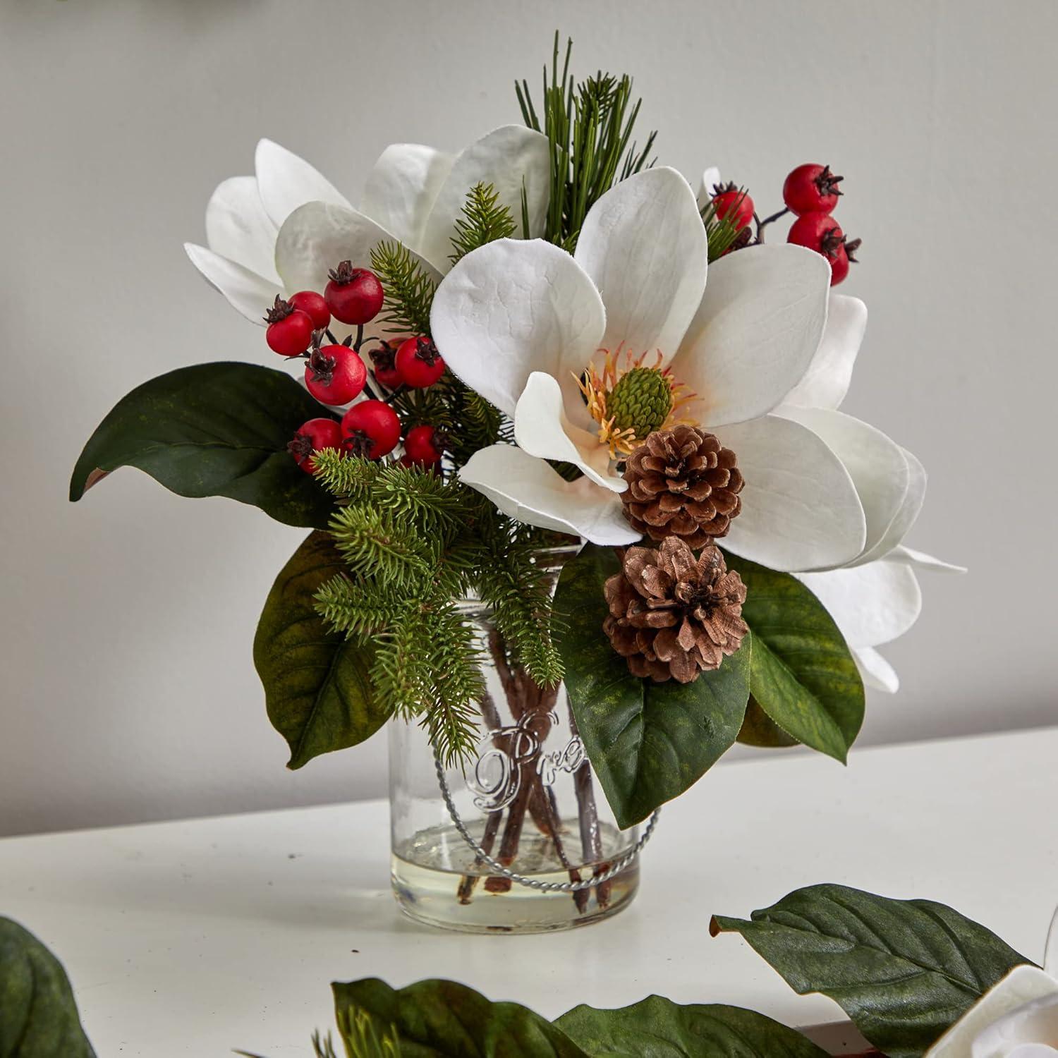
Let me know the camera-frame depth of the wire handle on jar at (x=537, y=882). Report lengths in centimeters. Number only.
64.1
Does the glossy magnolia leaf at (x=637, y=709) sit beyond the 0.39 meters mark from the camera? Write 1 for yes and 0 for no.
1
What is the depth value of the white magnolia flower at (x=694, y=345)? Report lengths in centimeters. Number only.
60.2
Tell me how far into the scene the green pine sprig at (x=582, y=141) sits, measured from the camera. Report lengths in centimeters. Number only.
61.1
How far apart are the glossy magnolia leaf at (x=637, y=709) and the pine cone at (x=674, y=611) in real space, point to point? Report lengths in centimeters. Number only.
3.5
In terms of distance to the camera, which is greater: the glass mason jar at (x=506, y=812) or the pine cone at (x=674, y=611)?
glass mason jar
